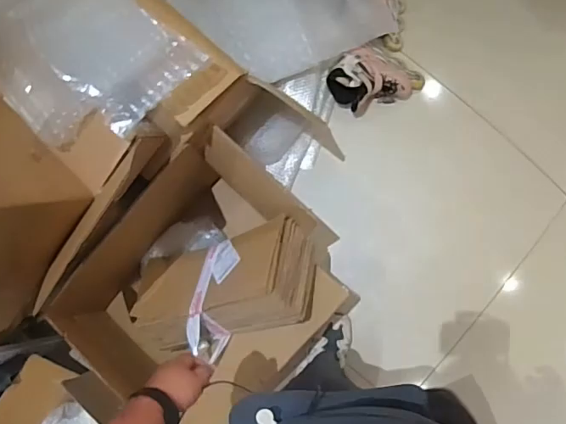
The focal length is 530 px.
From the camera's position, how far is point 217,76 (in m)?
0.981

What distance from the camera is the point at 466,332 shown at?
1308 millimetres

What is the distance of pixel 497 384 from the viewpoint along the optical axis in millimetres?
1293

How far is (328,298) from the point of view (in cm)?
113.4

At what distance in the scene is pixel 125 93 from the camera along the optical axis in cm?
88.4

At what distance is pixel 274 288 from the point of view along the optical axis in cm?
99.1

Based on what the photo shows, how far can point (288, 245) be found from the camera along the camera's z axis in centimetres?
104.7
